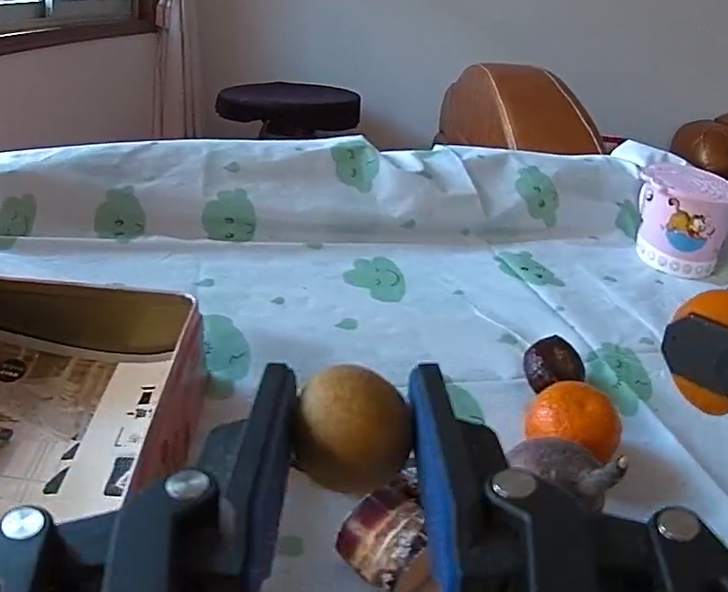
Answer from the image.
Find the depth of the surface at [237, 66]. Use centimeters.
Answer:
The depth is 242.5 cm.
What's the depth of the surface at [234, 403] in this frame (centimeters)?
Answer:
About 26.8 cm.
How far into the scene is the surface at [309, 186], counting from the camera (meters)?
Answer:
About 0.460 m from the camera.
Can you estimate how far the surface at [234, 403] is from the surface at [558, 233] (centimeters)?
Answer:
Estimated: 35.5 cm.
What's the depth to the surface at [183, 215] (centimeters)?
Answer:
42.6 cm from the camera.
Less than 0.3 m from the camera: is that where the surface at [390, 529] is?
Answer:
yes
